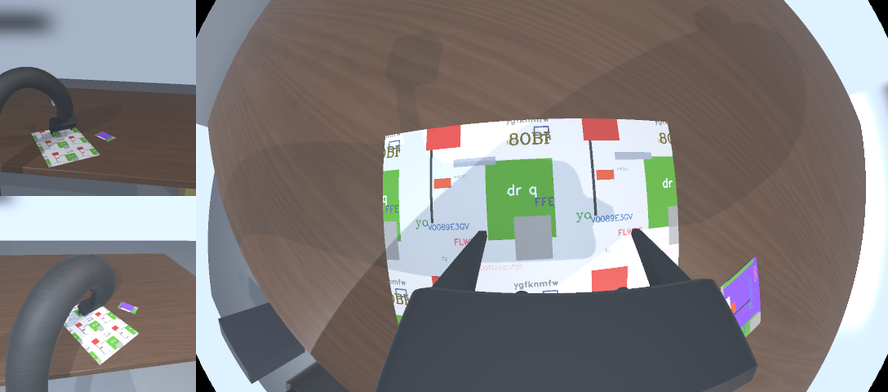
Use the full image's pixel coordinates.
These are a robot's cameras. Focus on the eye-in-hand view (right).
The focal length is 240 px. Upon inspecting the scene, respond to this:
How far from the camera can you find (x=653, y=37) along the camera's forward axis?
0.524ft

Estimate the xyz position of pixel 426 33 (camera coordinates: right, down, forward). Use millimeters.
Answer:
(-97, -138, 151)

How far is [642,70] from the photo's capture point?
0.157m

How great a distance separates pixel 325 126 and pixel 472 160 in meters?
0.155

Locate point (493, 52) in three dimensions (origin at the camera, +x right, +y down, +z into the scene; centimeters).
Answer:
(-3.6, -10.7, 15.2)

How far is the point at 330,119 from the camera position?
14.3 centimetres

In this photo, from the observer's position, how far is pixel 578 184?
0.148 meters

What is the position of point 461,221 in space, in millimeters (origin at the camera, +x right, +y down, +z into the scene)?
(-51, 16, 144)

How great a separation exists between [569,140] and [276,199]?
30.0cm

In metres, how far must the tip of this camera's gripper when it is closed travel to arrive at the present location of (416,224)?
0.096

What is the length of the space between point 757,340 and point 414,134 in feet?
1.272

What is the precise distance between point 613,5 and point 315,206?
0.321 meters

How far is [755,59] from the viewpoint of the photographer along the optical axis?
0.168 metres

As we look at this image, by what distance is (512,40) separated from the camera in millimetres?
153

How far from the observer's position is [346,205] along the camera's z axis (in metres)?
0.140

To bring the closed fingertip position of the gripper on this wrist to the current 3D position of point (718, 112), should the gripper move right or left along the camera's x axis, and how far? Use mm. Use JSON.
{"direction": "right", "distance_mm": 144}

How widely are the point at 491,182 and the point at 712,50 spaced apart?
0.812ft

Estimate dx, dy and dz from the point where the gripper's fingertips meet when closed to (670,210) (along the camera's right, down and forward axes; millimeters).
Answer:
(81, -11, 19)

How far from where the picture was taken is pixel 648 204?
150 mm

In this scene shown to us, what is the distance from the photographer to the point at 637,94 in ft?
0.508

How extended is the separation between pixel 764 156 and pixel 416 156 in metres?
0.309
